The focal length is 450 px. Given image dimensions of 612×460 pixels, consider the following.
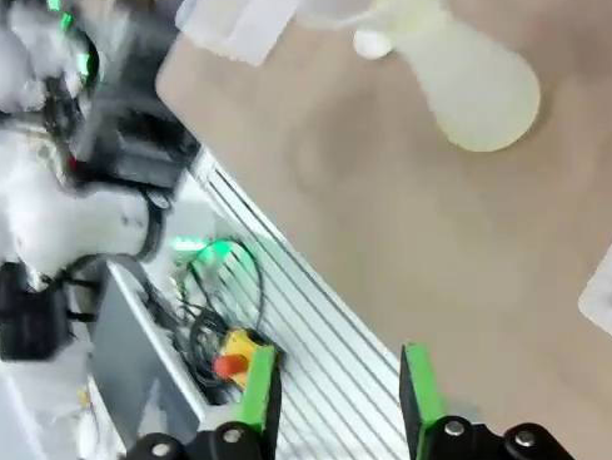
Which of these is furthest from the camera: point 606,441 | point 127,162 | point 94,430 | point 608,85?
point 127,162

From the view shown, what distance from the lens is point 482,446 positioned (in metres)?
0.096

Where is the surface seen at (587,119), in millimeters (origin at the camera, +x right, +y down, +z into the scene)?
(241, -99, 332)

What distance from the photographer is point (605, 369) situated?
0.293 m

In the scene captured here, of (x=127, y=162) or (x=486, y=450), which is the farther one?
(x=127, y=162)

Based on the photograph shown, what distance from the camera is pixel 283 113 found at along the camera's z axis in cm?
59.1

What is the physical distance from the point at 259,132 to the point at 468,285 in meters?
0.361

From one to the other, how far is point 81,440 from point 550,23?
1309 millimetres

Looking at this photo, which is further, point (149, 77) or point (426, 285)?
point (149, 77)

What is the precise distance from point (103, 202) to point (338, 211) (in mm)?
441

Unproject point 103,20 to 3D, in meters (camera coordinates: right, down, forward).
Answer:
(-0.877, -0.914, 1.690)

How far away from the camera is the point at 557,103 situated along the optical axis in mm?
353

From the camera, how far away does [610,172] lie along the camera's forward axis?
0.314 metres

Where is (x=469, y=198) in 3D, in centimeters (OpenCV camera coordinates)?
(15.1, -3.0, 40.0)

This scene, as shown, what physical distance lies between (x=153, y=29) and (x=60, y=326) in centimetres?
148.2

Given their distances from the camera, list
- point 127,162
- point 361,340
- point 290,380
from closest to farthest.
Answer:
1. point 361,340
2. point 290,380
3. point 127,162

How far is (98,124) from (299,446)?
4.818 ft

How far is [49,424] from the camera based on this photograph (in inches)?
38.84

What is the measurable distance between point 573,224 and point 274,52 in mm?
469

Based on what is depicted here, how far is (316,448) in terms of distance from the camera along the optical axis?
0.651 metres

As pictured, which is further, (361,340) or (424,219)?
(361,340)

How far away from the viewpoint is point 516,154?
37.4 cm

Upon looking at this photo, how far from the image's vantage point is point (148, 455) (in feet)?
0.302
